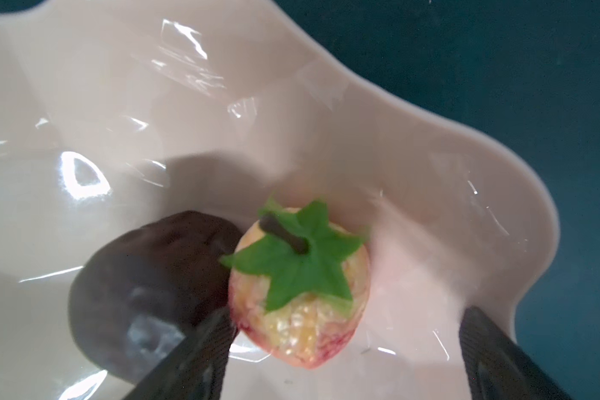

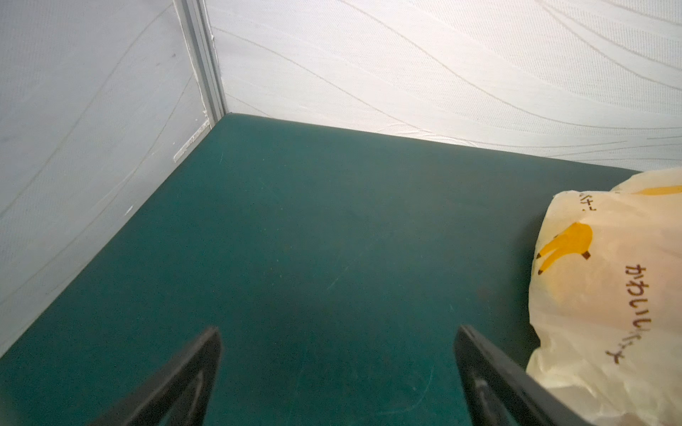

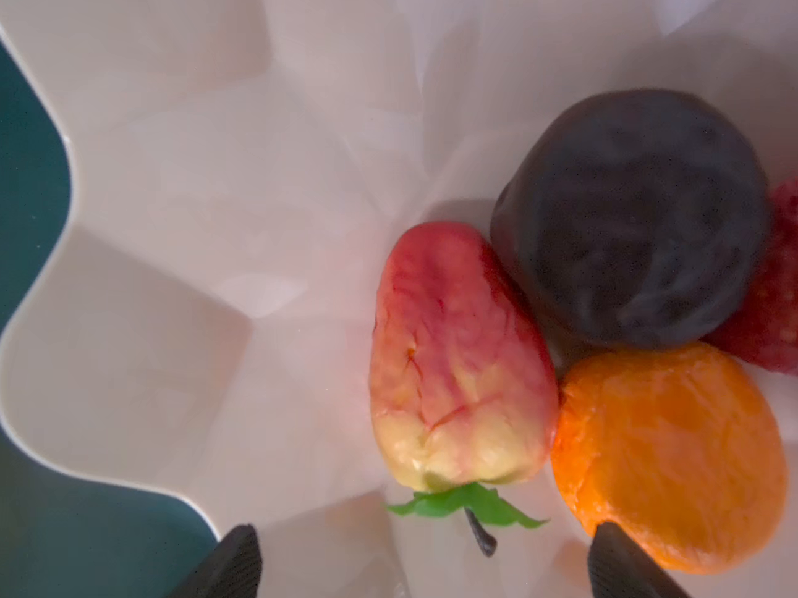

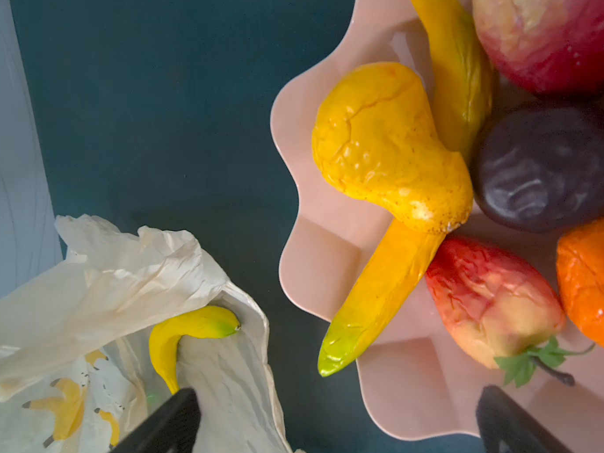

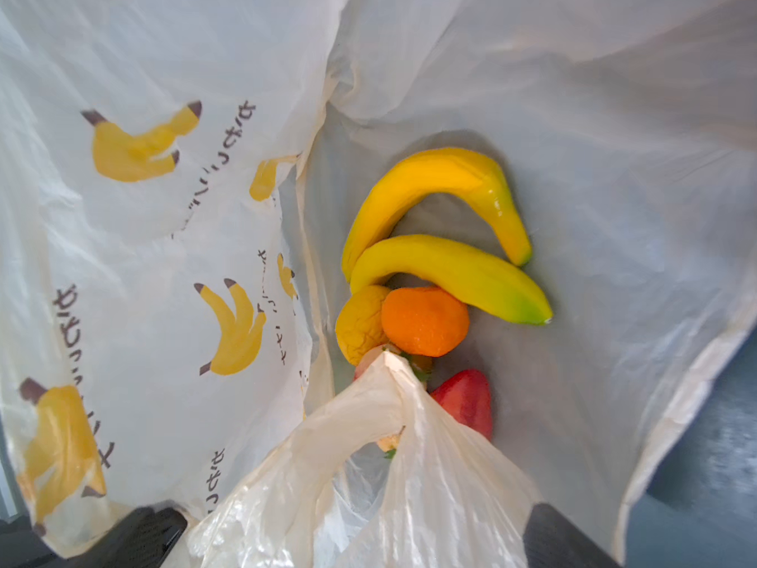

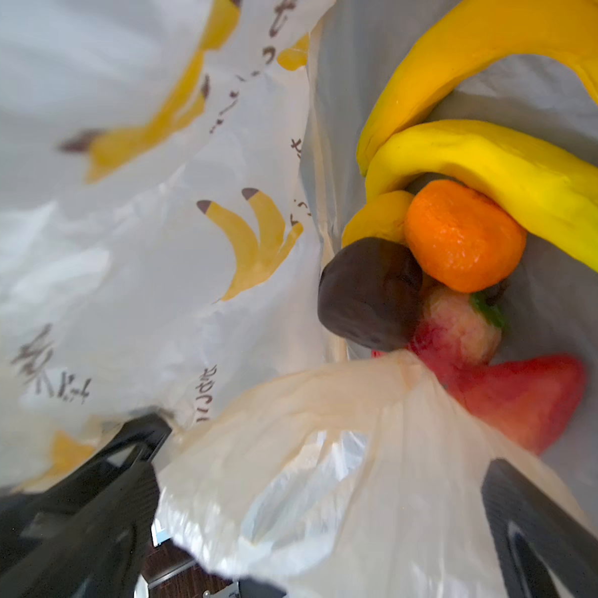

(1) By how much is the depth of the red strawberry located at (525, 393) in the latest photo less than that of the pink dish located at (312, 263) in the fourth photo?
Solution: 3.5 cm
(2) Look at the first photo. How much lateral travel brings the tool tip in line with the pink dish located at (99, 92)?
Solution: 8.1 cm left
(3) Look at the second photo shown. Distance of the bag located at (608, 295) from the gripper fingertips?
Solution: 20.9 cm
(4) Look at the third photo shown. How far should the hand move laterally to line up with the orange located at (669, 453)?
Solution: 6.4 cm right
